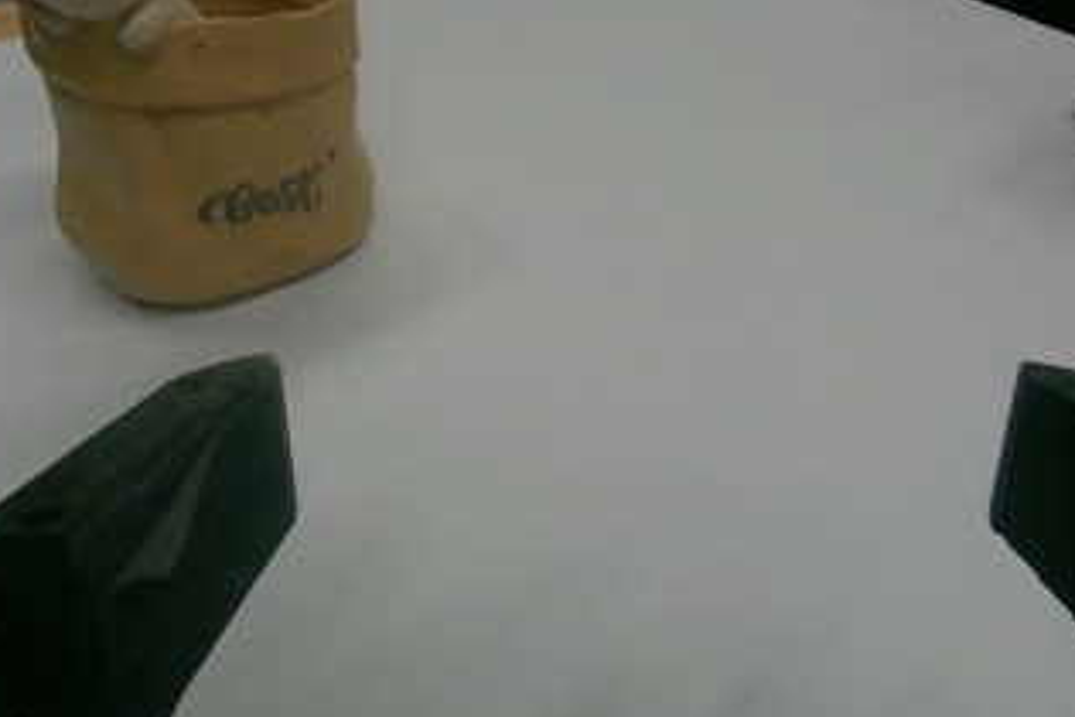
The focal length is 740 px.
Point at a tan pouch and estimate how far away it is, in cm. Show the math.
Pixel: (213, 196)
Endpoints: (58, 144), (357, 91)
Span in the image = √((357 - 58)² + (144 - 91)²) = 304 px
Actual span ≈ 7.3 cm
Distance from the camera = focal length · actual span / span in the image = 740 · 7.3 / 304 = 17.8 cm
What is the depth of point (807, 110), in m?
0.354
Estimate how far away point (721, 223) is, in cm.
27.2
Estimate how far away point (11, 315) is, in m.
0.195
